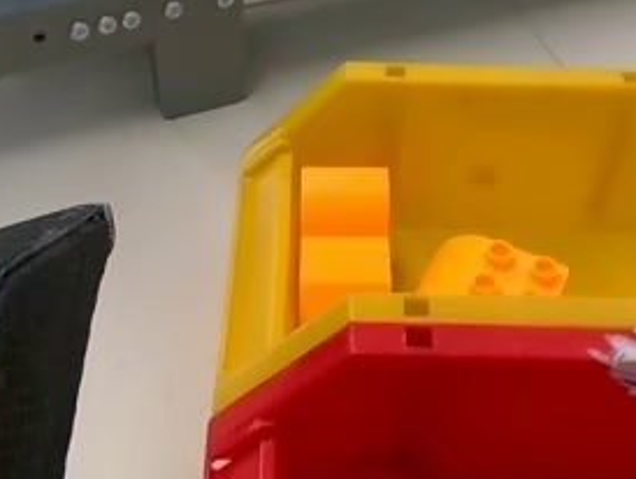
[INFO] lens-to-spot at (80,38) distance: 14.6 inches
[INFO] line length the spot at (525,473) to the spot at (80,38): 9.4 inches
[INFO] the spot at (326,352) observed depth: 9.5 inches
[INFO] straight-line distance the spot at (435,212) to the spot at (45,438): 11.5 inches
